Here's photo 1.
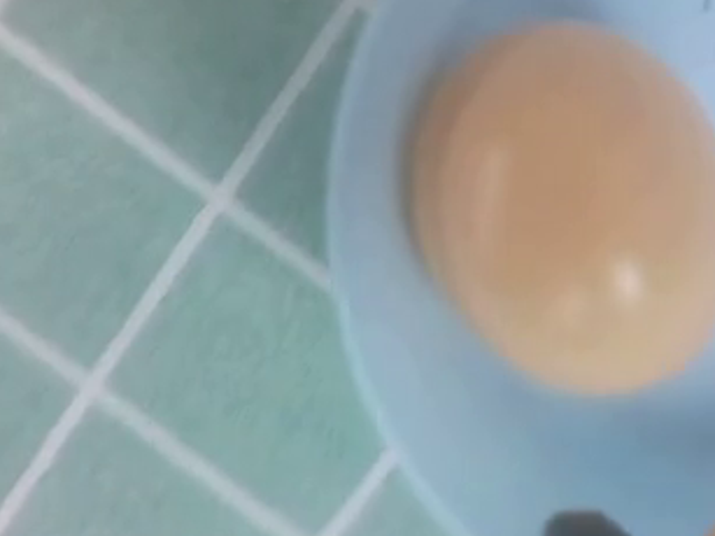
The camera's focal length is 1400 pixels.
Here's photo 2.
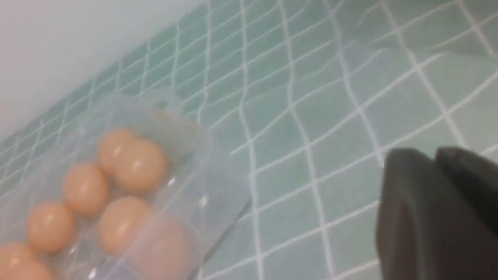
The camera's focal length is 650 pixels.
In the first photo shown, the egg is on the right.
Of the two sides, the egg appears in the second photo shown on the left.
